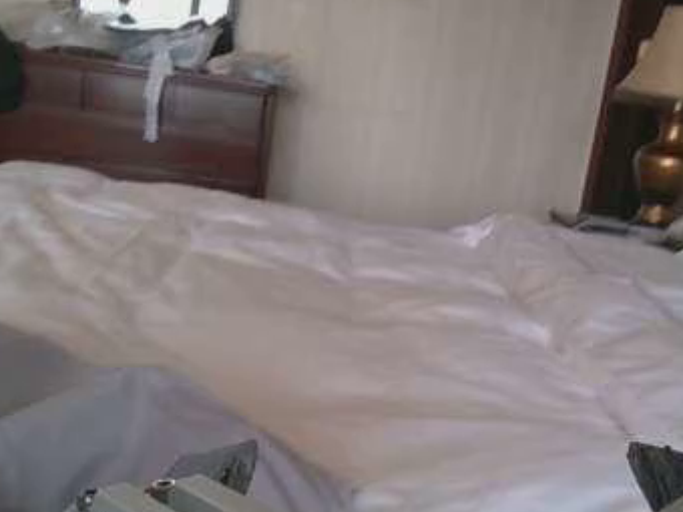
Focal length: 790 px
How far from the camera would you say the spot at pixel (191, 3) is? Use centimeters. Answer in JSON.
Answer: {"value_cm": 365}
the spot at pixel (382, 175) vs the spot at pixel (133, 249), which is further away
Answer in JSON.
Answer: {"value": "spot at pixel (382, 175)"}
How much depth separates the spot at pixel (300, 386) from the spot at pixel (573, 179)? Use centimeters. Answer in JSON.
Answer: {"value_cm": 315}
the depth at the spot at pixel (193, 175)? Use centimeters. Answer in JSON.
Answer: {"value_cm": 336}
